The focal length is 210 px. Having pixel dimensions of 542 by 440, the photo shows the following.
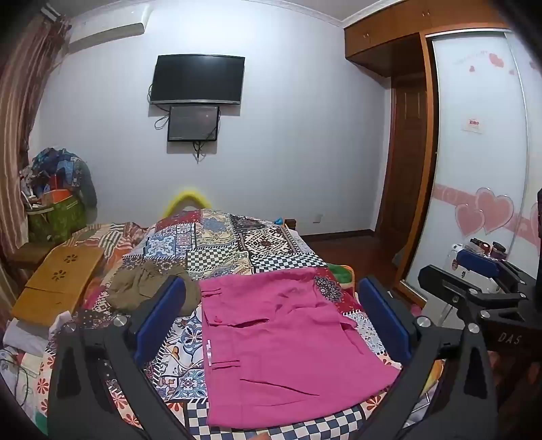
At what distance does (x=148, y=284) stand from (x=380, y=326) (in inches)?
22.56

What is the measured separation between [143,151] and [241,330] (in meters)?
1.584

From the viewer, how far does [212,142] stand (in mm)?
1550

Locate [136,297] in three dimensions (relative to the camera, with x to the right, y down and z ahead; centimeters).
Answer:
(-34.1, 19.9, 41.3)

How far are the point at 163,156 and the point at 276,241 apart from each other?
1.233 metres

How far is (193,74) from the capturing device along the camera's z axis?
1.247 meters

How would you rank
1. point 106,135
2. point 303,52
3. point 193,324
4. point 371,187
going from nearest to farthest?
point 193,324 → point 106,135 → point 303,52 → point 371,187

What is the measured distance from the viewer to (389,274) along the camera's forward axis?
160.3 cm

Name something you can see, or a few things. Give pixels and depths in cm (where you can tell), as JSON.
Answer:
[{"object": "olive garment", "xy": [149, 288], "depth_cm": 46.8}, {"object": "wardrobe", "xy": [474, 152]}, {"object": "patchwork bedspread", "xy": [217, 250], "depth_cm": 75.6}, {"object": "wooden lap tray", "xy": [58, 288]}]

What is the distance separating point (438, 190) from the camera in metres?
1.030

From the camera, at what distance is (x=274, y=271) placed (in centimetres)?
53.4

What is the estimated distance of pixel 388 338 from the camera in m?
0.075

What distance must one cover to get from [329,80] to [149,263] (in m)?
2.093

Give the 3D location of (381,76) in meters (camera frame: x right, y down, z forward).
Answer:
(1.322, -1.710, 1.818)

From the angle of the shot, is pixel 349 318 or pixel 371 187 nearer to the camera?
pixel 349 318

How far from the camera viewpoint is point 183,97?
1287mm

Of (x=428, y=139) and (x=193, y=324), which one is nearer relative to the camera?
(x=193, y=324)

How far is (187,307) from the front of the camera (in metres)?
0.434
